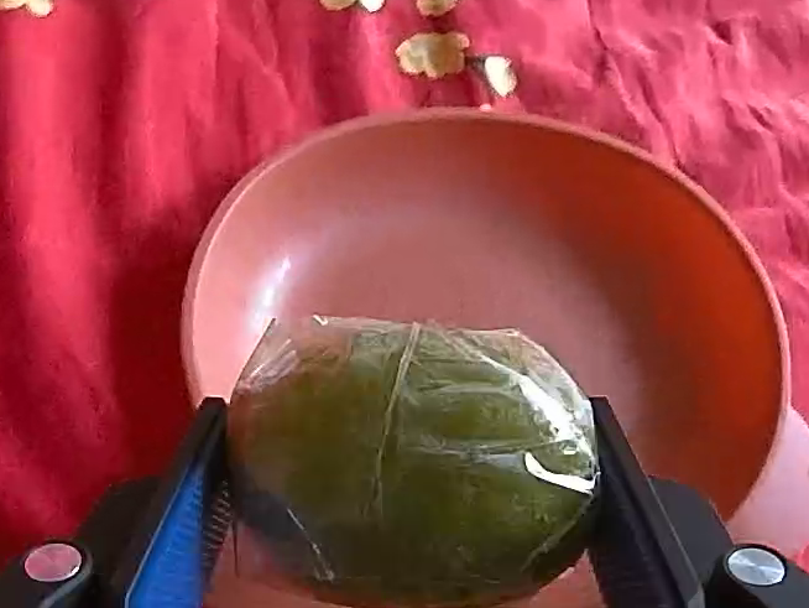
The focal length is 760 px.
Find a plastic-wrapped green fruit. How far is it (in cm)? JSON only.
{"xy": [411, 463], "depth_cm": 9.2}
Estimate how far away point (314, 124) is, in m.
0.226
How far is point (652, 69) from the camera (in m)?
0.268
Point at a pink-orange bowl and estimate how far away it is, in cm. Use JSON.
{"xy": [459, 218], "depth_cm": 21.3}
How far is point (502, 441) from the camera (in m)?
0.094
